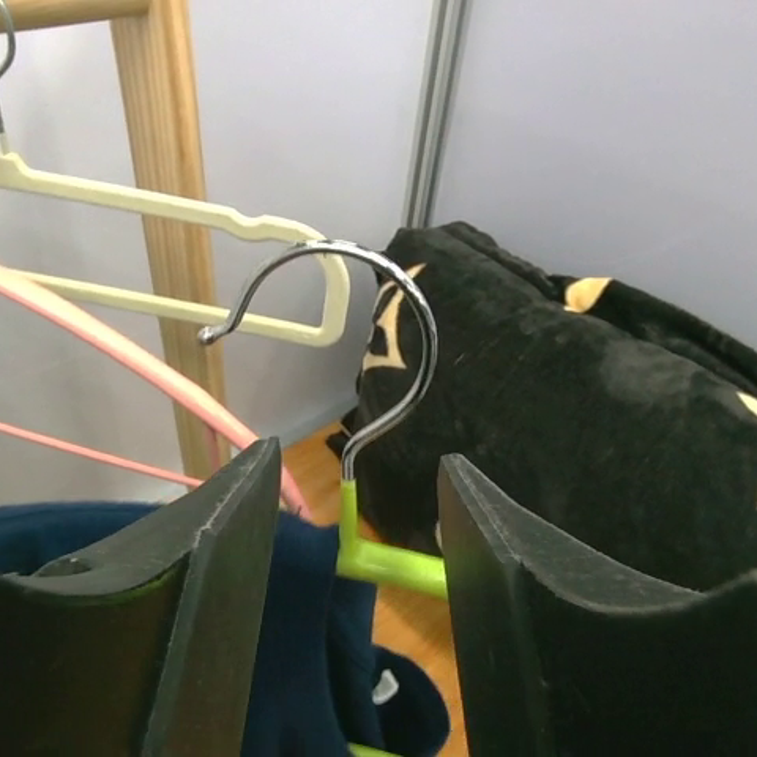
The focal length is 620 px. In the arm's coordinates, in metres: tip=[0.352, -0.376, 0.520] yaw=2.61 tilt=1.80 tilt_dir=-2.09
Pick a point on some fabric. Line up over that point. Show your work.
Fabric: pixel (320, 666)
Spot straight below the gripper: (350, 520)
Offset right in the image ≈ -0.005 m
Offset up in the image ≈ -0.016 m
Image right, in the arm's axes = (cos(yaw), sin(yaw)) = (cos(2.61), sin(2.61)) = (-0.862, 0.507)
Image up, in the arm's axes = (-sin(yaw), cos(yaw)) = (-0.507, -0.862)
Move = offset right × image right + offset up × image up = -0.005 × (-0.862, 0.507) + (-0.016) × (-0.507, -0.862) = (0.012, 0.011) m
New position = tip + move = (0.352, -0.376) + (0.012, 0.011) = (0.364, -0.365) m
Distance to move = √(0.012² + 0.011²) = 0.016 m
Already lined up (within 0.02 m)? 0.016 < 0.02, so yes
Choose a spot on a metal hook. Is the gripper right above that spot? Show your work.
Metal hook: pixel (8, 24)
Spot straight below the gripper: (350, 520)
Offset right in the image ≈ -0.153 m
Offset up in the image ≈ 0.180 m
Image right, in the arm's axes = (cos(yaw), sin(yaw)) = (cos(2.61), sin(2.61)) = (-0.862, 0.507)
Image up, in the arm's axes = (-sin(yaw), cos(yaw)) = (-0.507, -0.862)
Move = offset right × image right + offset up × image up = -0.153 × (-0.862, 0.507) + 0.180 × (-0.507, -0.862) = (0.041, -0.233) m
New position = tip + move = (0.352, -0.376) + (0.041, -0.233) = (0.393, -0.609) m
Distance to move = √(0.041² + (-0.233)²) = 0.237 m
Lined up (within 0.02 m)? 0.237 ≥ 0.02, so no
